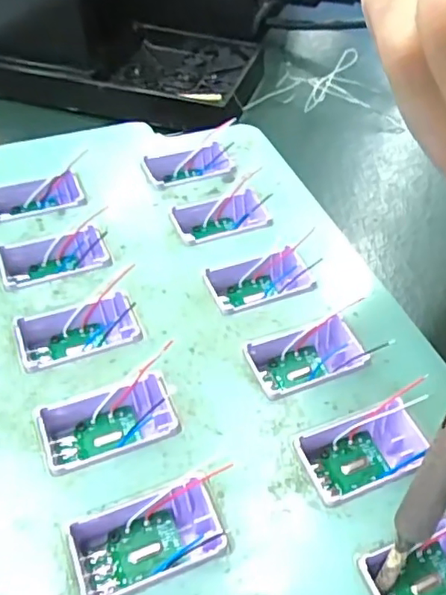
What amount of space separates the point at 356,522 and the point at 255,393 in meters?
0.042

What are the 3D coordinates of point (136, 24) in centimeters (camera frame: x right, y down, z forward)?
(-4.5, -14.6, 33.0)

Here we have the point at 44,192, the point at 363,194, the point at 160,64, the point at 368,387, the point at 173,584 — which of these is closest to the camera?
the point at 173,584

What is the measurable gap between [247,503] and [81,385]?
5.4 cm

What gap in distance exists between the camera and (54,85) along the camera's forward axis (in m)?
0.295

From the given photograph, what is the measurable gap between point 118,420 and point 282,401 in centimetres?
4.4

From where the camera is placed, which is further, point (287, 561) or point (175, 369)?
point (175, 369)

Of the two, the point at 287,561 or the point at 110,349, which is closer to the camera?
the point at 287,561

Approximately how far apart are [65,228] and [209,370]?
2.96 inches

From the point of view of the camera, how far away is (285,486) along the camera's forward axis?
0.129 metres

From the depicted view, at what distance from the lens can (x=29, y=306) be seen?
0.556 ft

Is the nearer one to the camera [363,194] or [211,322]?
[211,322]

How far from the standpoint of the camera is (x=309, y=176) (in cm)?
27.0

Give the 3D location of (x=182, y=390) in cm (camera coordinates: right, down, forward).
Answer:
(-1.0, 2.4, 14.9)

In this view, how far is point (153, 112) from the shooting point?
28.6 cm

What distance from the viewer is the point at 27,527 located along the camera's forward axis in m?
0.124

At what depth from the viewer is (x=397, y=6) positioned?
0.114 metres

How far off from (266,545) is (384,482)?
0.032 m

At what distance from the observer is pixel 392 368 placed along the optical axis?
152 mm

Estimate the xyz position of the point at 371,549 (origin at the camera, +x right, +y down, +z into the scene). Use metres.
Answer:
(0.032, 0.055, 0.119)

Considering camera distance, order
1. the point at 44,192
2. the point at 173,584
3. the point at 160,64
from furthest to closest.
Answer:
1. the point at 160,64
2. the point at 44,192
3. the point at 173,584

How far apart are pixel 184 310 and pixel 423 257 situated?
0.109 meters

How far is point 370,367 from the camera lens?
0.501 ft
